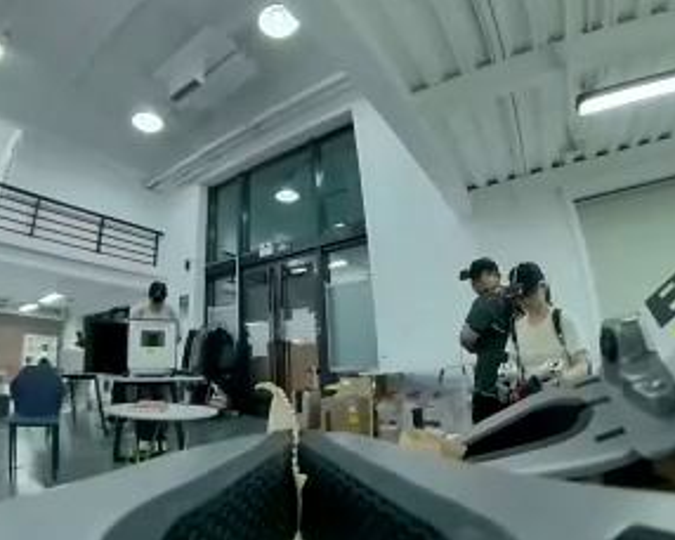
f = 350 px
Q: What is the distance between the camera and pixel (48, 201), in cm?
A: 477.3 centimeters.
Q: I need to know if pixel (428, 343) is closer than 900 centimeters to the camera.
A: Yes.
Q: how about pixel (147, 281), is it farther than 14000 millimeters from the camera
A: No.
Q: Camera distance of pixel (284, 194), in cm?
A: 570.3 centimeters.
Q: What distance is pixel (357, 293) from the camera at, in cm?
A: 477.7 centimeters.
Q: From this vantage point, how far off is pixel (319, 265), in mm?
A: 5069 millimeters.
